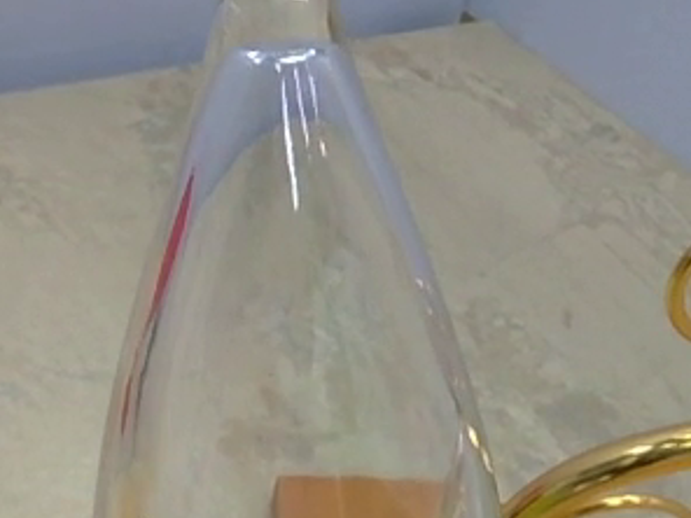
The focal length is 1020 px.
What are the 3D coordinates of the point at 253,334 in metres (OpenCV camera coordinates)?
(-0.010, 0.008, 0.109)

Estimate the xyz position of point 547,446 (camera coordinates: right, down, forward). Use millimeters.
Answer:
(90, 85, 453)

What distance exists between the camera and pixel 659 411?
48.6 centimetres

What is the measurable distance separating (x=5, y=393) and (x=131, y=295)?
0.08 meters

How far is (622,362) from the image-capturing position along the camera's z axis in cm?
50.9

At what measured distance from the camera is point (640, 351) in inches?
20.42

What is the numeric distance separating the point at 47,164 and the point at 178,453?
1.501 ft

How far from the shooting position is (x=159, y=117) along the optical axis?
0.59 metres

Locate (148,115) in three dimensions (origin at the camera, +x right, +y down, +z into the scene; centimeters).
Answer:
(-11.5, -8.2, 59.6)

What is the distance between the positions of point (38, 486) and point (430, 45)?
46.5cm

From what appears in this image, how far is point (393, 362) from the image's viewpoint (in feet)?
0.37

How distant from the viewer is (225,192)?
0.11 meters

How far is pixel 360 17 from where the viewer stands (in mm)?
747

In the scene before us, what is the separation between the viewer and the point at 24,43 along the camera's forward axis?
23.71 inches

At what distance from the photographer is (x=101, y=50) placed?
0.64 m

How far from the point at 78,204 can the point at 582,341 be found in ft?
0.88
